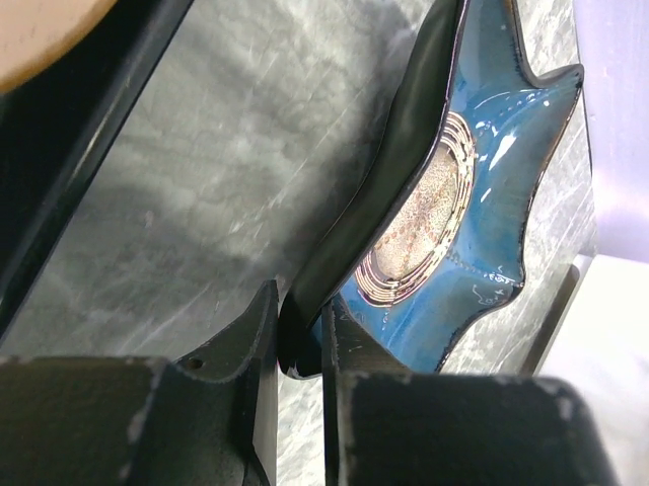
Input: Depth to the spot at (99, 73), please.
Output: 8.2cm
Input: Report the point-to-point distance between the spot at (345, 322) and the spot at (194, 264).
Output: 6.2cm
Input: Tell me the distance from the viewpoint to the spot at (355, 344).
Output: 8.8cm
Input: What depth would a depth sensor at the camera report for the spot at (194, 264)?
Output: 13.7cm
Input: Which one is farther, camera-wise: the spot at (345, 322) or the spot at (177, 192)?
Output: The spot at (177, 192)
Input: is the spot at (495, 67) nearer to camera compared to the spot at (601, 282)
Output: Yes
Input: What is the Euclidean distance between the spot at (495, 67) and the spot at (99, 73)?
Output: 18.5cm
